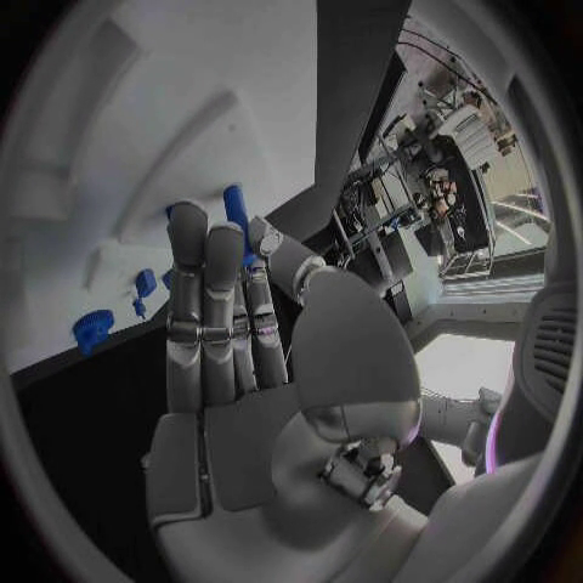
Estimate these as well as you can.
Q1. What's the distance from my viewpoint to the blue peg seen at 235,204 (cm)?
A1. 11.1 cm

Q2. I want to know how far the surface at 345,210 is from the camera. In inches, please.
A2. 46.4 in

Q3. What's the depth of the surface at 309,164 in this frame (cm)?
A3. 15.7 cm

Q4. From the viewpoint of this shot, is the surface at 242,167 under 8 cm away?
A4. nope

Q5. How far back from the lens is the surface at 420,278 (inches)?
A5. 112.4 in

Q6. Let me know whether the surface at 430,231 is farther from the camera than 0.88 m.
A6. yep

